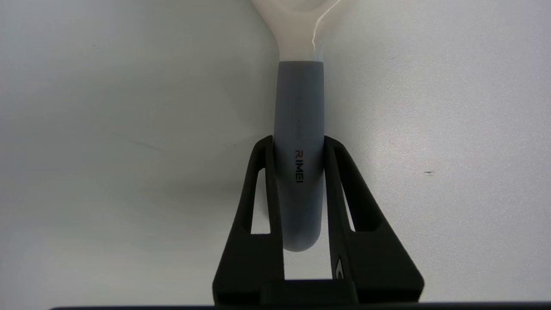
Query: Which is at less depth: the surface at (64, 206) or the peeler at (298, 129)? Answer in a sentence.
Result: Between the surface at (64, 206) and the peeler at (298, 129), the one that comes first in depth is the peeler at (298, 129).
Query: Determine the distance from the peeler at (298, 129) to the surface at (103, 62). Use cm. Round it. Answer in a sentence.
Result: The Euclidean distance from the peeler at (298, 129) to the surface at (103, 62) measures 9cm.
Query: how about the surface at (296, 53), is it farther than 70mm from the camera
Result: yes
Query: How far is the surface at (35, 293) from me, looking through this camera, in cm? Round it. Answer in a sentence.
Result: From the lens, the surface at (35, 293) is about 16cm away.
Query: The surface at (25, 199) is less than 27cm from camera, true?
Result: yes
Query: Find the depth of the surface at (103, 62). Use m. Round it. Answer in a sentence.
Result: The range from the camera to the surface at (103, 62) is 0.12m.
